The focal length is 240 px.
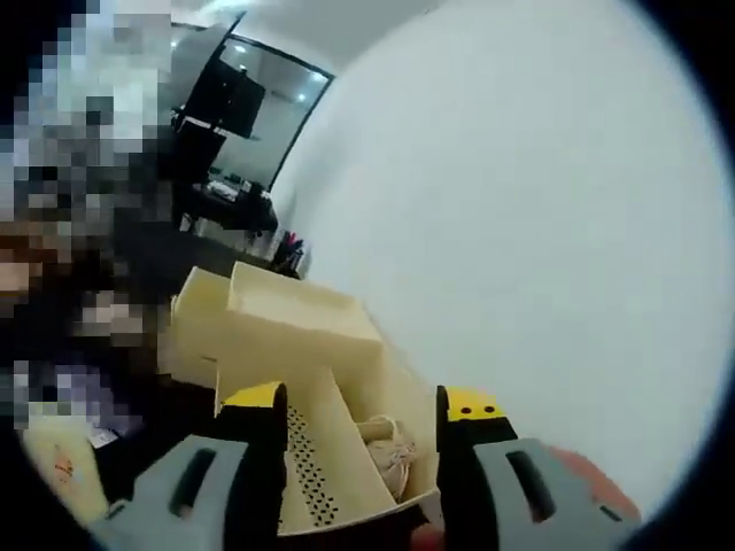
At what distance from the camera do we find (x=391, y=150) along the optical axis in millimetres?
542

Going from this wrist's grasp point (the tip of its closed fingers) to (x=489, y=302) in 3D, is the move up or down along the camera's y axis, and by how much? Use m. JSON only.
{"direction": "up", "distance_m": 0.025}

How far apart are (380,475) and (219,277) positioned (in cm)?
34.4

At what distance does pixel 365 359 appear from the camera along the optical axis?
0.34 meters

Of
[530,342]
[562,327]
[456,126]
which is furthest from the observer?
[456,126]

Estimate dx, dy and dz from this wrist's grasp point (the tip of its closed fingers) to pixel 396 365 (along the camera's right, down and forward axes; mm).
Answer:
(32, 66, 182)

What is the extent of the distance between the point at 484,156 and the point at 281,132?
101.28 inches

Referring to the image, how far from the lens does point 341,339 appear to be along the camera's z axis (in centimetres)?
30.9

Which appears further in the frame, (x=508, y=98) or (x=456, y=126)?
(x=456, y=126)

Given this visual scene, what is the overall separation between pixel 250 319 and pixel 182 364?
126mm

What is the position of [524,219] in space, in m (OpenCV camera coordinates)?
(0.182, -0.063, 0.230)

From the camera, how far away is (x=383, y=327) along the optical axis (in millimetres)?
388

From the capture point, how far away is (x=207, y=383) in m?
0.26

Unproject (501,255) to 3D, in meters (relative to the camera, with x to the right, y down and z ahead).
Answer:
(0.157, -0.023, 0.248)

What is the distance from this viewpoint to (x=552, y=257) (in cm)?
19.3

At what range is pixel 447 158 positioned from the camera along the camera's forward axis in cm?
36.5

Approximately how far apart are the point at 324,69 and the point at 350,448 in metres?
3.04

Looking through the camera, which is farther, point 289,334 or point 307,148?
point 307,148

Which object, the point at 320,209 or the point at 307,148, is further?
the point at 307,148

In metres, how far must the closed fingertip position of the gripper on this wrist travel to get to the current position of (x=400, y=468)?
0.15

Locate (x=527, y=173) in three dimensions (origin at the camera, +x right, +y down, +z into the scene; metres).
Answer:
(0.202, -0.125, 0.233)

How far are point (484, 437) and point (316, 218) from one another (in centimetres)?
84.8

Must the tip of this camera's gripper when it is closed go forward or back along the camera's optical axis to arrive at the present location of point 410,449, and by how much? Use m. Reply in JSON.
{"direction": "forward", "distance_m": 0.074}

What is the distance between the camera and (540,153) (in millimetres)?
218

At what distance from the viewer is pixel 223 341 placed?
24.5 cm

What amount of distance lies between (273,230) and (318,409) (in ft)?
4.35

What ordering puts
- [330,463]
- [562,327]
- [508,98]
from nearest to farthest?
[562,327]
[330,463]
[508,98]
